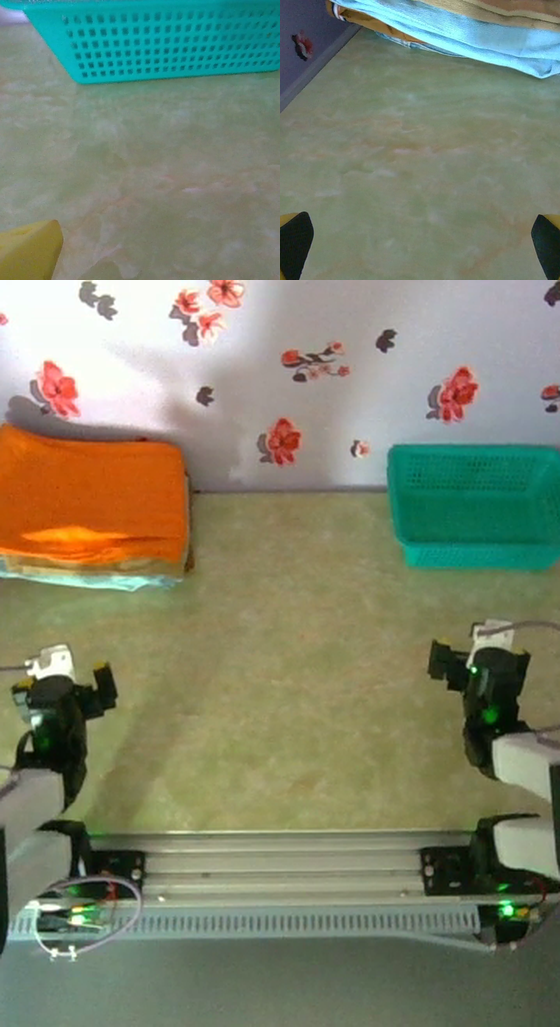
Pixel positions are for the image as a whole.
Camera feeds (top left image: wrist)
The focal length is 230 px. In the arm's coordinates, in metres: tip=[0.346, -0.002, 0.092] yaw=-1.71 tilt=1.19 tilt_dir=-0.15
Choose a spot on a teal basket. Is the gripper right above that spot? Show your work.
Teal basket: pixel (180, 41)
Going straight down, the gripper lands at: (172, 275)
Offset right in the image ≈ 0.012 m
Offset up in the image ≈ 0.206 m
Image right, in the arm's axes = (cos(yaw), sin(yaw)) = (cos(-1.71), sin(-1.71)) = (-0.139, -0.990)
Image up, in the arm's axes = (-sin(yaw), cos(yaw)) = (0.990, -0.139)
Move = offset right * image right + offset up * image up = 0.012 * (-0.139, -0.990) + 0.206 * (0.990, -0.139) = (0.202, -0.041) m
New position = tip + move = (0.346, -0.002) + (0.202, -0.041) = (0.548, -0.043) m
Length of the move = sqrt(0.202^2 + (-0.041)^2) = 0.206 m
Lined up (within 0.02 m)? 0.206 >= 0.02, so no
